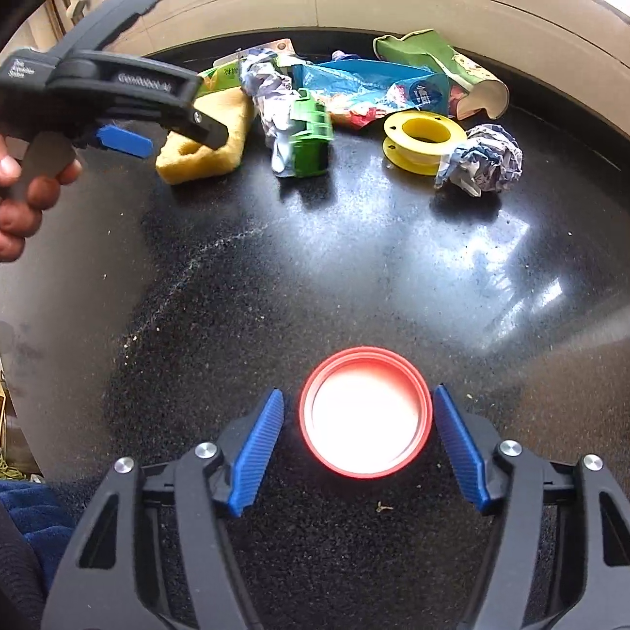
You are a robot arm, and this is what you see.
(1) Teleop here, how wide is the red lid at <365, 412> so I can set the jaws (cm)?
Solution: 5.2 cm
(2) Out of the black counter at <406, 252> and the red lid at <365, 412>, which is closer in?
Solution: The red lid
